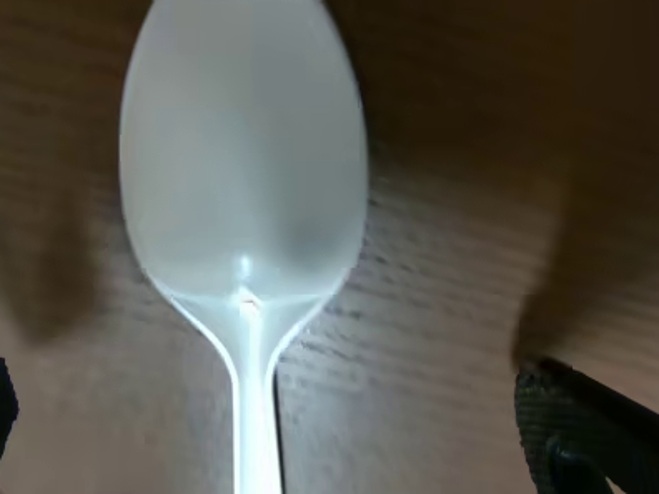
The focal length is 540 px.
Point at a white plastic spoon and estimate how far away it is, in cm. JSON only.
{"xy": [243, 128], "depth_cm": 7.7}
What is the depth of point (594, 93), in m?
0.08
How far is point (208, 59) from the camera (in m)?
0.07
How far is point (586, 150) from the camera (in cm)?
8.0
